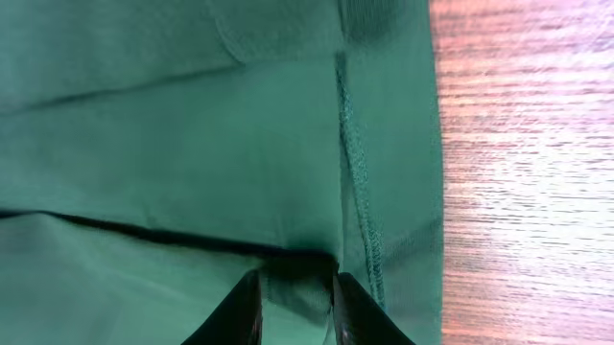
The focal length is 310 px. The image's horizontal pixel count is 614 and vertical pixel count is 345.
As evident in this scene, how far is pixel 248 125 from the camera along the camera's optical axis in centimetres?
8.4

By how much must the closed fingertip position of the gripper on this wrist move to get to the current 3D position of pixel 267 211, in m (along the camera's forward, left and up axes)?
(0.003, 0.011, 0.022)

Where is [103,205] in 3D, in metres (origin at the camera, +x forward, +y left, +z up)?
(0.108, 0.070, -0.012)

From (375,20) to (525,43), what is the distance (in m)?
0.03

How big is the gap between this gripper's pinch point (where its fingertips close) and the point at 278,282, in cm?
1.6

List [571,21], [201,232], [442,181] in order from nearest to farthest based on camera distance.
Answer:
[571,21] → [442,181] → [201,232]

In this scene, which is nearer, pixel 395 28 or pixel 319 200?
pixel 395 28

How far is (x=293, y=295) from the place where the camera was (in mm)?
109

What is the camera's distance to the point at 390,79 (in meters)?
0.07

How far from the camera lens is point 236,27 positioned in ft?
0.23

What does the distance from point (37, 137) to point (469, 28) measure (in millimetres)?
124

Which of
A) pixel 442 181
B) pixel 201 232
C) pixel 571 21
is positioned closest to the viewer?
pixel 571 21

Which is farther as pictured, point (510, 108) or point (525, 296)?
point (525, 296)

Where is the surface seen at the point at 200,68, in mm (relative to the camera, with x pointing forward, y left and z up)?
(79, 26, 26)

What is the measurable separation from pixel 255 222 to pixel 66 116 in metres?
0.07

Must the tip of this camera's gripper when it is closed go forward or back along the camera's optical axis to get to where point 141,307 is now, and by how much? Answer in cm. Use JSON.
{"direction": "forward", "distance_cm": 4.0}

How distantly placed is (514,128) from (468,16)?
0.096ft

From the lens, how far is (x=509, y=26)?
0.06 m

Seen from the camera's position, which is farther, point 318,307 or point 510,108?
point 318,307

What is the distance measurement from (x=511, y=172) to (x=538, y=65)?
1.06 inches

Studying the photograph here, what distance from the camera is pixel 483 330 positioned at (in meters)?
0.11

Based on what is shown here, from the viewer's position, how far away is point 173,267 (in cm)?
11.7

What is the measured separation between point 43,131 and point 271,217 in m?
0.07

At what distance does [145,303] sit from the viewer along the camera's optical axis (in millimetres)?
132

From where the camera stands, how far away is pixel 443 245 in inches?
3.74

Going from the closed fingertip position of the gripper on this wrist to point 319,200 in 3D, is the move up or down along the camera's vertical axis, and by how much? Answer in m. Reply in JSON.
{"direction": "up", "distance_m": 0.026}

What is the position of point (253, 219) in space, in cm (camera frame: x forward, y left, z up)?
(10.0, 1.6, -1.6)
